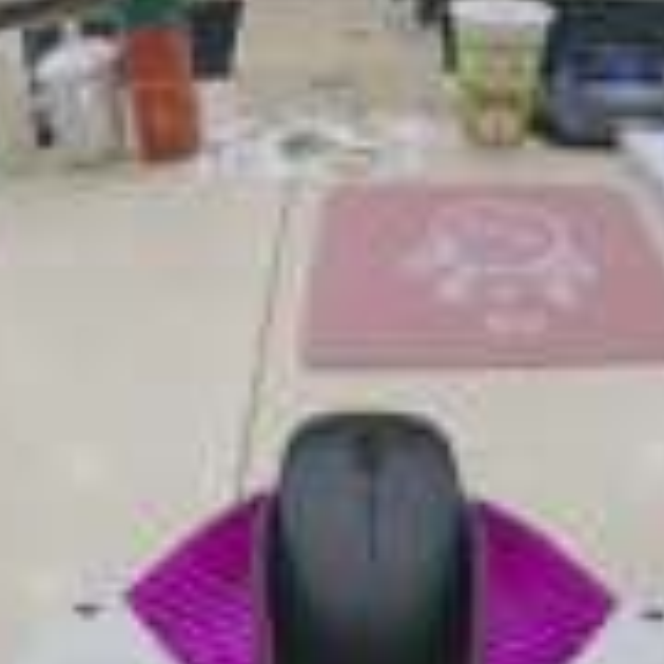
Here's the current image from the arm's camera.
Could you estimate how far point <446, 409> is from the camera (m)?
Answer: 0.355 m, roughly.
How much distance separates the camera from point <313, 557> (m)?
Answer: Approximately 0.129 m.
Find out if point <498, 328> is farther than 0.2 m from the camera
Answer: yep
For point <564, 652> and point <328, 564>, whose distance to the camera is larger?
Answer: Point <328, 564> is farther.
What distance is point <261, 409> from the camera at (m)?
Answer: I'd estimate 0.365 m.
Work out how far point <652, 475> is from the camera's viewpoint. Answer in m.
Answer: 0.305 m.
